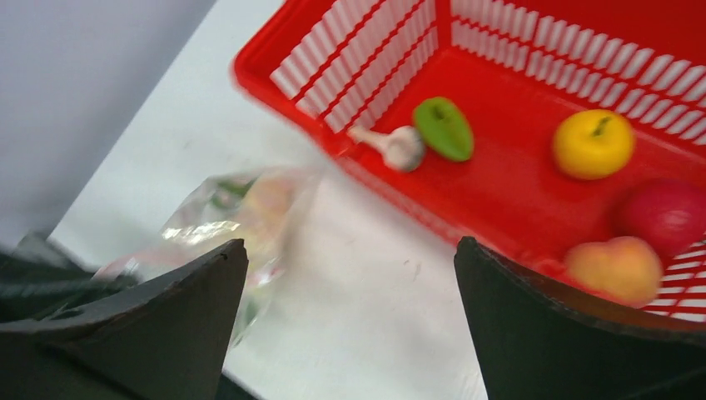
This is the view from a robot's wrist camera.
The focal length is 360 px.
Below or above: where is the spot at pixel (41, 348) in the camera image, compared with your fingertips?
below

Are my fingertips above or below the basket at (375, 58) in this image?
below

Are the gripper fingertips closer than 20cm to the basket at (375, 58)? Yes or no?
no

